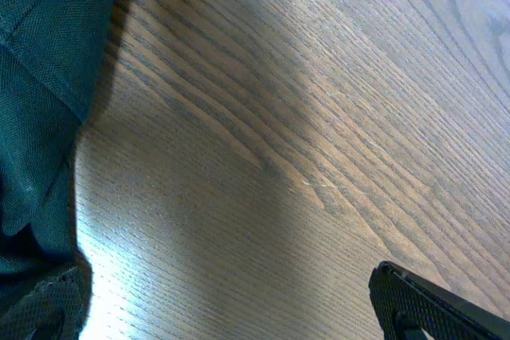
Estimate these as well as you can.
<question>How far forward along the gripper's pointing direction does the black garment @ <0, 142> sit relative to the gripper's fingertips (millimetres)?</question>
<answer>58</answer>
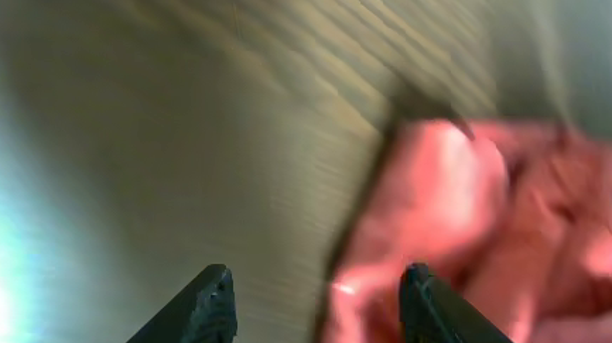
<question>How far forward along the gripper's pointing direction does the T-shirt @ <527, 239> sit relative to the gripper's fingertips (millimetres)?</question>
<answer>112</answer>
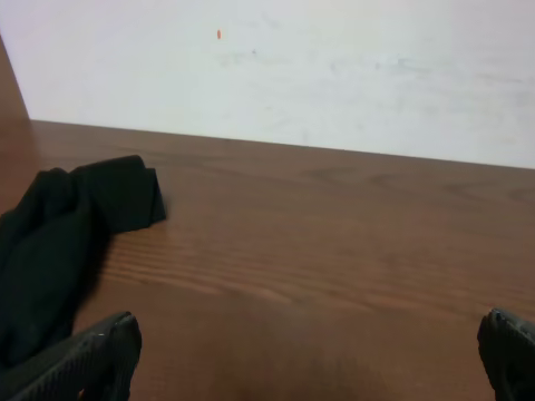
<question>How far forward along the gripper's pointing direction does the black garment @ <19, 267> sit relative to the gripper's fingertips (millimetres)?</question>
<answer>148</answer>
